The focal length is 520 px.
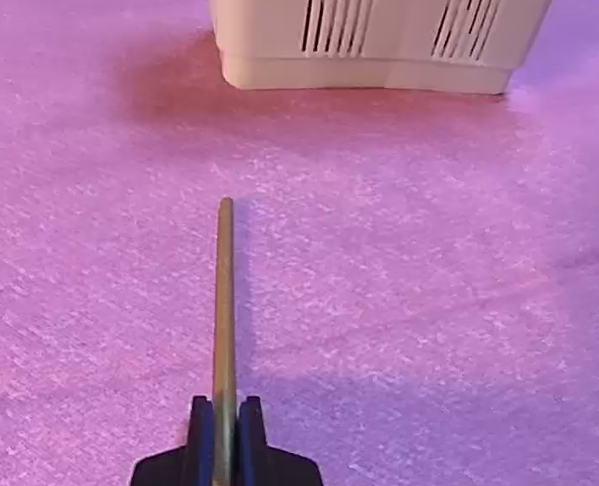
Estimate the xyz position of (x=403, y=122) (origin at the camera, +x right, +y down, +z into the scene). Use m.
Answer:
(0.042, -0.048, 0.201)

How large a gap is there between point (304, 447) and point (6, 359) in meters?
0.08

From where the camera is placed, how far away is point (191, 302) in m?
0.14

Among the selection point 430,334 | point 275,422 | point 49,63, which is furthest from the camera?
point 49,63

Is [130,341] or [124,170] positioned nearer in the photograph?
[130,341]

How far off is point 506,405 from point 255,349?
7.5cm

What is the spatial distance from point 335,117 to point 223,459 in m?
0.13

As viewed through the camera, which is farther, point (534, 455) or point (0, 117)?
point (0, 117)

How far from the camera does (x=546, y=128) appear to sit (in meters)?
0.22

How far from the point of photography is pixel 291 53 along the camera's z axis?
0.19 m

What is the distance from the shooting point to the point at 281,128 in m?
0.19

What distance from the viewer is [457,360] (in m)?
0.14

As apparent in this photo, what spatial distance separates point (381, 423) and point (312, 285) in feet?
0.15

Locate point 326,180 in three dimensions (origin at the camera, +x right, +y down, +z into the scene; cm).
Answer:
(1.0, -2.1, 17.6)

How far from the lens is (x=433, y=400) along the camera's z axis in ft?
0.45

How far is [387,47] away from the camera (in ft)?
0.63

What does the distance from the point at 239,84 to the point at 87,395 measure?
0.13m

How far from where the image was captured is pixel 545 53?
0.26m

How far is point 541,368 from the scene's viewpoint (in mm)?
146

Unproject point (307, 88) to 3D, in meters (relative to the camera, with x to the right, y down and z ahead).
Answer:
(0.004, -0.063, 0.205)

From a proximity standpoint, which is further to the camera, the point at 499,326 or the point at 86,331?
the point at 499,326

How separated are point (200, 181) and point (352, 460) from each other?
0.10 m

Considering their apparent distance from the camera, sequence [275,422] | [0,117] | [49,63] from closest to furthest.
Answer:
[275,422] < [0,117] < [49,63]
